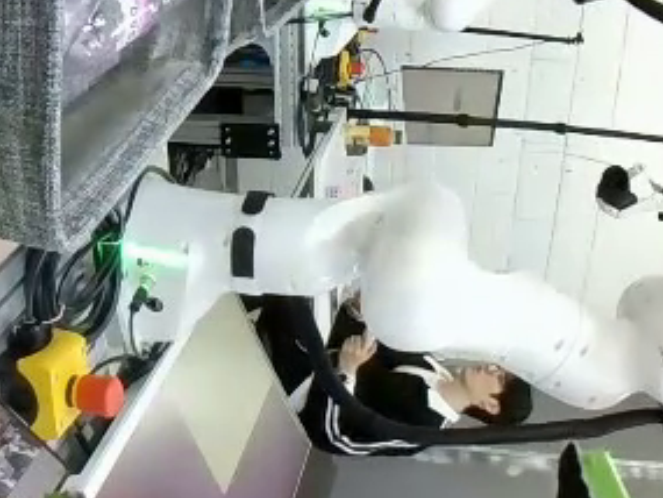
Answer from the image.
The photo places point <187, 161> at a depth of 2.17 m.
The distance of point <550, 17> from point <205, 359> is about 2.75 m.
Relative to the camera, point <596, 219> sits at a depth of 3.74 m.
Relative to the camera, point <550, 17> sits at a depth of 3.37 m.
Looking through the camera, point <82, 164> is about 0.41 m away.
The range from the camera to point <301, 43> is 1.90 m.
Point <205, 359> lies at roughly 1.10 m from the camera.
